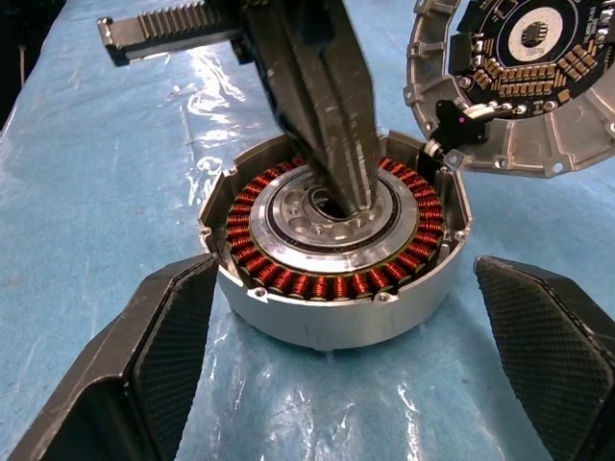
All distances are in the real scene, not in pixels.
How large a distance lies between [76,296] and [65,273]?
0.056 ft

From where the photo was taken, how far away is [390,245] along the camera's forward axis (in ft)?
0.384

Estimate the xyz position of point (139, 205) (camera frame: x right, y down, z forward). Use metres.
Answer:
(-0.085, -0.014, 0.195)

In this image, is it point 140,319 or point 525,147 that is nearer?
point 140,319

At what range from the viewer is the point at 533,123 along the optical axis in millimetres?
114

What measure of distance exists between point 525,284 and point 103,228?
0.180 metres

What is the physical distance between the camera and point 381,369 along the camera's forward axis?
12.2 centimetres

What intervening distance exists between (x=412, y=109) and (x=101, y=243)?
152 mm

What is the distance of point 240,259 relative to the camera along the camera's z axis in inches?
4.79

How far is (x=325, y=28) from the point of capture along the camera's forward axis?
0.111 meters

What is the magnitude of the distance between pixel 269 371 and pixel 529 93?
12.2 cm

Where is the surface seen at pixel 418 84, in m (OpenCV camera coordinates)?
(0.044, -0.057, 0.144)

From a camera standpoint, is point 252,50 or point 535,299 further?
point 252,50

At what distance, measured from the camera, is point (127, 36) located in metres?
0.117

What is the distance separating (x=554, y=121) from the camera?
4.32 inches

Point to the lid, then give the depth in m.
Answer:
(519, 78), 0.119 m

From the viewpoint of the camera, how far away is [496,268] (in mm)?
89

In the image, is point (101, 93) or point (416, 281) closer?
point (416, 281)
